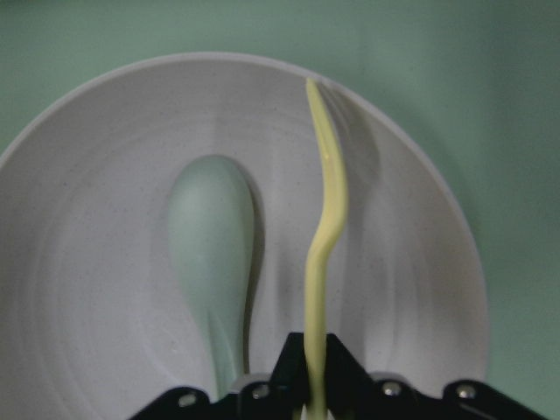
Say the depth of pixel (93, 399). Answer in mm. 173 mm
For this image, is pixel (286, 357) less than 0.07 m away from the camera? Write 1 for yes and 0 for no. 0
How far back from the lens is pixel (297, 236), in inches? 6.5 in
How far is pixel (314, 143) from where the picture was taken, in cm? 15.8 cm
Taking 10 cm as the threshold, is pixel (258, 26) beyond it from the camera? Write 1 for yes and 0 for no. 1
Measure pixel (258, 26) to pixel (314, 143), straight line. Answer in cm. 5.5 cm
